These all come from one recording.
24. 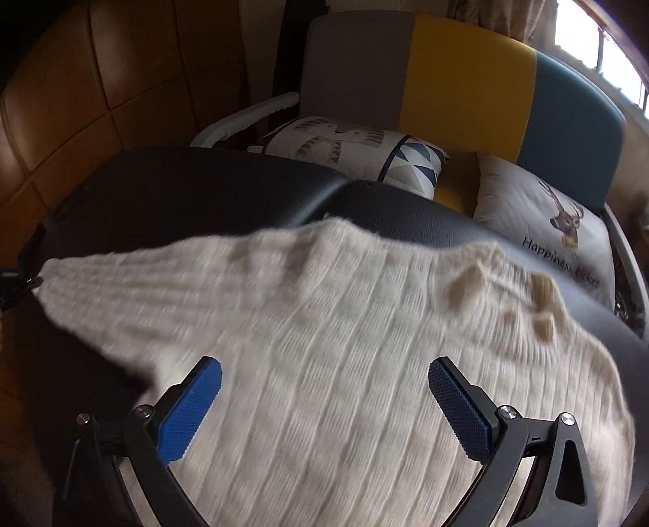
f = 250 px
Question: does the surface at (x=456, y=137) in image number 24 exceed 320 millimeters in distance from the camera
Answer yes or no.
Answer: yes

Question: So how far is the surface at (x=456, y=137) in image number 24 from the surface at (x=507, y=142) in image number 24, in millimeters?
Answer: around 155 millimeters

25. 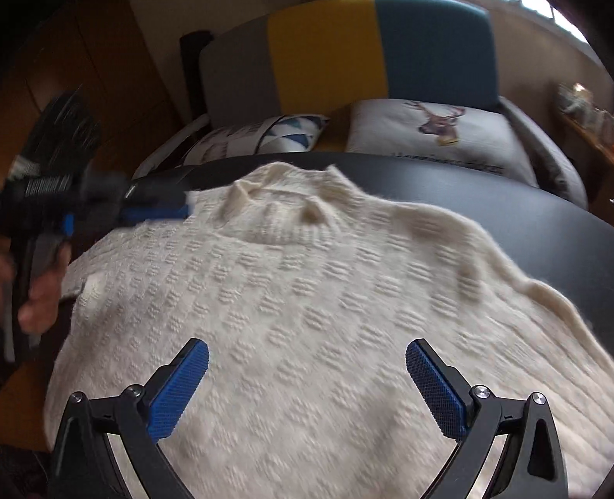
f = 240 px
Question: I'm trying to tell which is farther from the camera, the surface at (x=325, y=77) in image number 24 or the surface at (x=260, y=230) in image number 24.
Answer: the surface at (x=325, y=77) in image number 24

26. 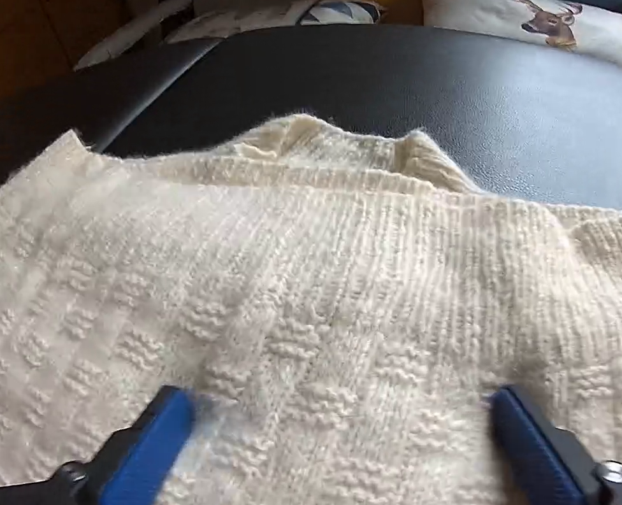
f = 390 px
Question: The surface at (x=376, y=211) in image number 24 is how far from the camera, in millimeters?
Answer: around 304 millimeters

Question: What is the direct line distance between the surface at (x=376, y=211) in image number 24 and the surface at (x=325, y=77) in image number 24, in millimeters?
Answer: around 671 millimeters

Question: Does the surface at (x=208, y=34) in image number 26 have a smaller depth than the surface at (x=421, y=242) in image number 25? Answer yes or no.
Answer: no

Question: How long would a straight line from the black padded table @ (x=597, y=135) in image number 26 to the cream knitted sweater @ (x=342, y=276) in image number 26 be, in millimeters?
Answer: around 235 millimeters

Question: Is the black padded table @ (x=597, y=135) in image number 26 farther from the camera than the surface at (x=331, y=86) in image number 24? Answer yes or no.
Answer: no

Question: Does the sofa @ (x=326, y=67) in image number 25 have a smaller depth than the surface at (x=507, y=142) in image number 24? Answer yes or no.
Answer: no

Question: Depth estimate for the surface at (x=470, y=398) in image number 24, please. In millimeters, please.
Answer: around 71 millimeters

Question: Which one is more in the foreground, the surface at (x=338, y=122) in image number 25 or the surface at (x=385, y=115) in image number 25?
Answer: the surface at (x=385, y=115) in image number 25

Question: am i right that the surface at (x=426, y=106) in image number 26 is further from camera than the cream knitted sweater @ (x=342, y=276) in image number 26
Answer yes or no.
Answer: yes

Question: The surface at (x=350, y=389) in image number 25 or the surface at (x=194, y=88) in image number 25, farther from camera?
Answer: the surface at (x=194, y=88) in image number 25

